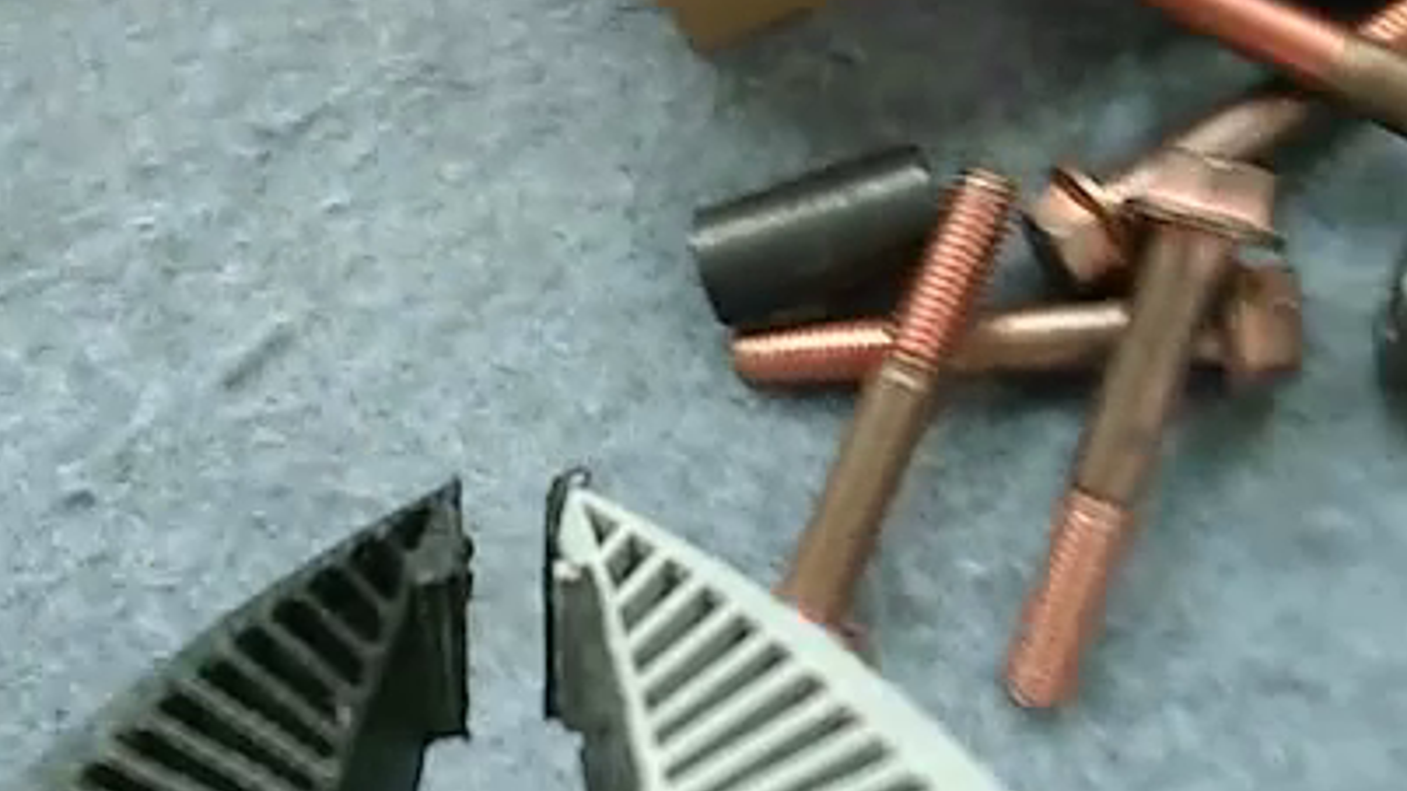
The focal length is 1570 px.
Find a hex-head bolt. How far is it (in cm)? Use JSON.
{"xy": [1212, 208], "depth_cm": 19.1}
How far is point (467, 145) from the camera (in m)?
0.259
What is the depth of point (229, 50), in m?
0.280
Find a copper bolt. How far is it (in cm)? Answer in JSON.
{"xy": [1079, 225], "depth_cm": 20.7}
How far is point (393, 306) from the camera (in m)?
0.256
